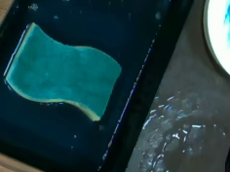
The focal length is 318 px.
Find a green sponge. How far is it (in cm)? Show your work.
Location: (64, 70)
Opposite edges: (15, 54), (110, 93)
Apparent size = √((110 - 15)² + (93 - 54)²) = 103 px
True size ≈ 11.1 cm
Depth = focal length × true size / apparent size = 318 × 11.1 / 103 = 34.3 cm
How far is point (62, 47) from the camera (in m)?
0.327
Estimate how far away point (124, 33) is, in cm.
38.3
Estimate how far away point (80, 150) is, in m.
0.356
